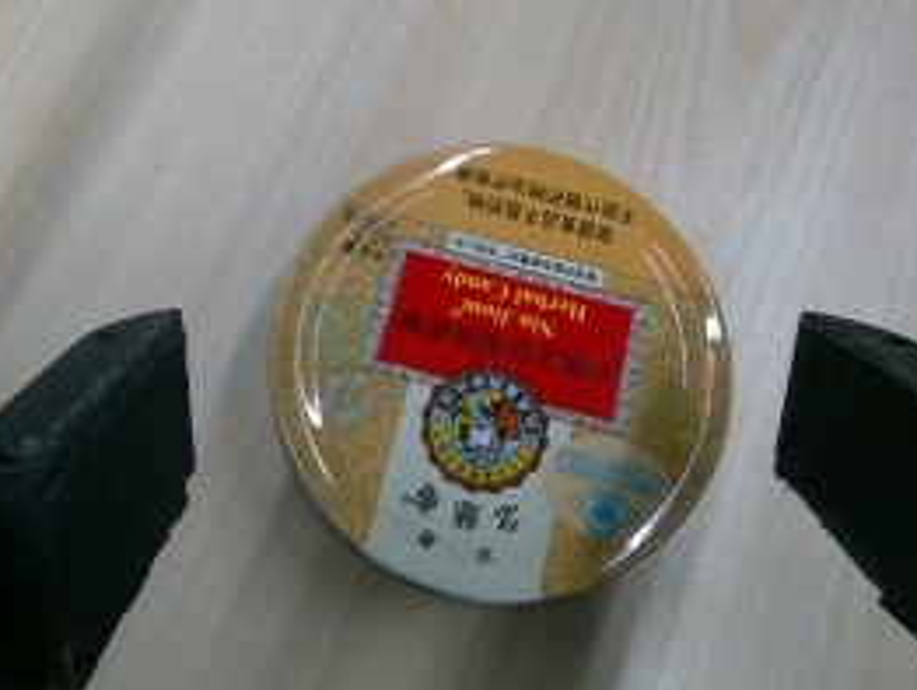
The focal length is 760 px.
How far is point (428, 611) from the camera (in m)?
0.128
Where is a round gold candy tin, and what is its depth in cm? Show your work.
Location: (498, 366)
Edge pixels: (274, 374), (729, 374)
Size in pixels = 729 - 274 = 455 px
Physical size ≈ 6.9 cm
Distance = focal length · physical size / size in pixels = 760 · 6.9 / 455 = 11.5 cm
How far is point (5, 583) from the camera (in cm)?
6.3
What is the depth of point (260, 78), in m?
0.153
